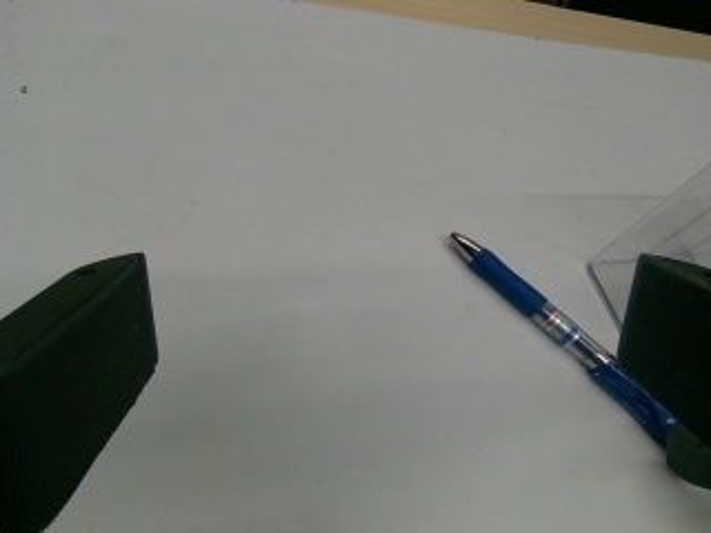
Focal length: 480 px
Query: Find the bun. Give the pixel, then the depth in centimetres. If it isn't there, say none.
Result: none
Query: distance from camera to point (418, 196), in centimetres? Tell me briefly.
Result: Roughly 25.5 cm from the viewpoint.
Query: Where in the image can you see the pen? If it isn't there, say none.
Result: (523, 294)
